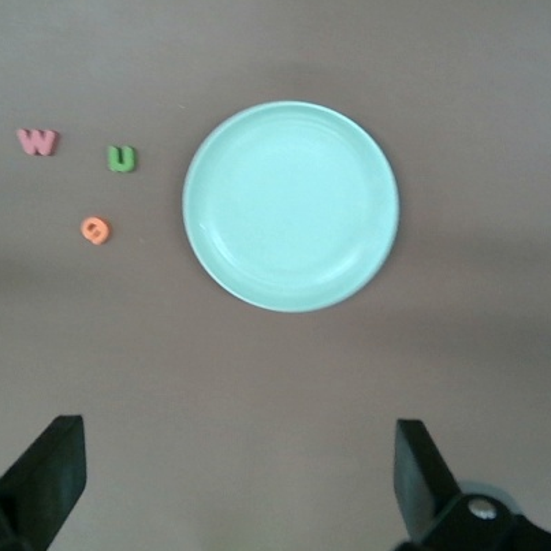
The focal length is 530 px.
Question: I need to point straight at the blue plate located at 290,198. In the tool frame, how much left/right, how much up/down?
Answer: The in-plane displacement from the gripper axis to the blue plate located at 290,198 amounts to 1.0 inches to the right and 2.3 inches up.

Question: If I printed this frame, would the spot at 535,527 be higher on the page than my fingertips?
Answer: No.

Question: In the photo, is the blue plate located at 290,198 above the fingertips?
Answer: Yes.

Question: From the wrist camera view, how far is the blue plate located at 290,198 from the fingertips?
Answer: Around 14.2 inches to the blue plate located at 290,198.

